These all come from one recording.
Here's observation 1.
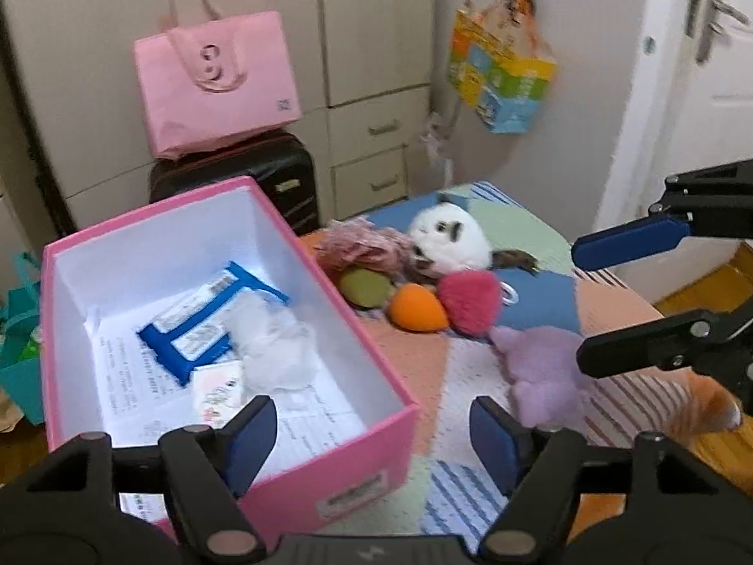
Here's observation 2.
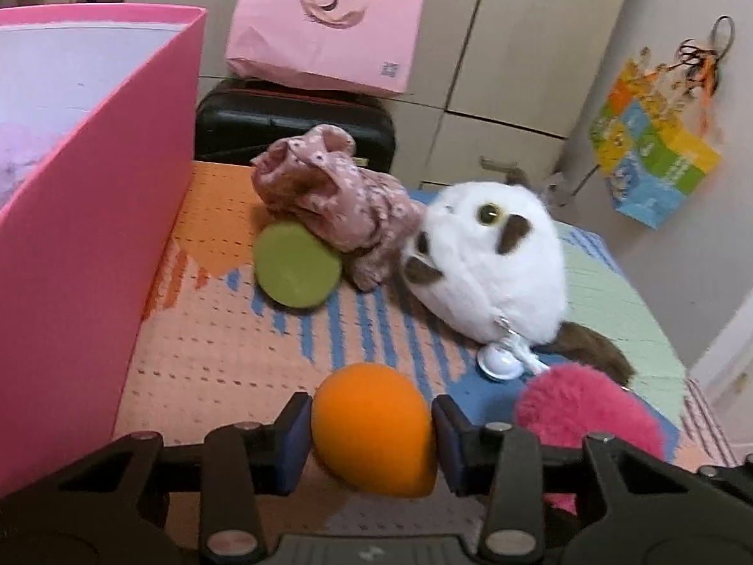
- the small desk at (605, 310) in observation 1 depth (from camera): 45 cm
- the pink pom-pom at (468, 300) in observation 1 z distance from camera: 41 cm
